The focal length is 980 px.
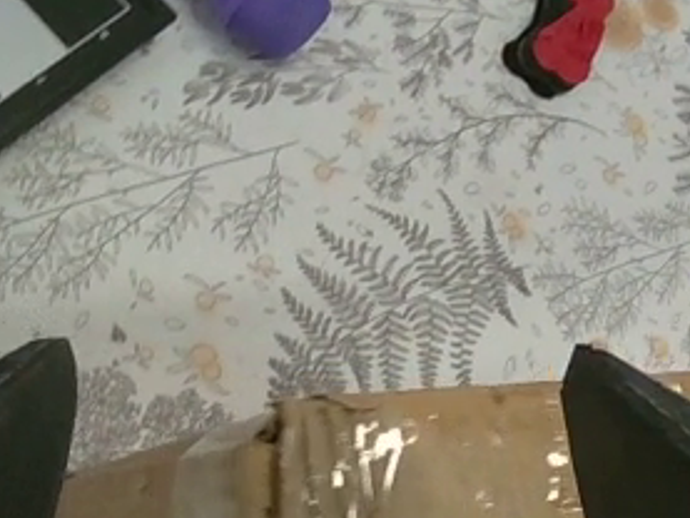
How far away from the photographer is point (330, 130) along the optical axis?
18.54 inches

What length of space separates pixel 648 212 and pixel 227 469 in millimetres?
413

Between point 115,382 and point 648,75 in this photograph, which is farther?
point 648,75

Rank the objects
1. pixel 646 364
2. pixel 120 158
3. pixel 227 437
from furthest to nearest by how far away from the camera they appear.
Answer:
1. pixel 646 364
2. pixel 120 158
3. pixel 227 437

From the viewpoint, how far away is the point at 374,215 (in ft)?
1.539

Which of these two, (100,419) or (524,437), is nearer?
(524,437)

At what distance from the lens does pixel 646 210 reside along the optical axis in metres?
0.550

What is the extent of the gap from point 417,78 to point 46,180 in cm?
19.9

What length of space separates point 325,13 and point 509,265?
0.512 feet

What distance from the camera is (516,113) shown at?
0.527 meters

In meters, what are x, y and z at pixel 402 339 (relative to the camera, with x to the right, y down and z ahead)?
(0.027, 0.038, 0.457)

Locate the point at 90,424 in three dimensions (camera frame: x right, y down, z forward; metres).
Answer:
(-0.100, 0.065, 0.385)

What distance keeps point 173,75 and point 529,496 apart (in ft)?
0.965

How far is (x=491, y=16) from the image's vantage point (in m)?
0.538

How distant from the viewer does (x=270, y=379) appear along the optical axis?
42.3cm

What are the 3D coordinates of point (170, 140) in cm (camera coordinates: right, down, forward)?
(-7.7, -5.2, 43.2)

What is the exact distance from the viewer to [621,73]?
0.572 meters

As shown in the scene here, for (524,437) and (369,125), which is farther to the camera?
(369,125)

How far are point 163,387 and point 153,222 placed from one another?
7.1cm

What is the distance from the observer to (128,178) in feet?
1.373

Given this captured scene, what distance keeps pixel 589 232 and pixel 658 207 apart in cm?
5.6

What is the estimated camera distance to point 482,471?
204mm

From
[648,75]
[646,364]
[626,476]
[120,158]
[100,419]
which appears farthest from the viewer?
[648,75]
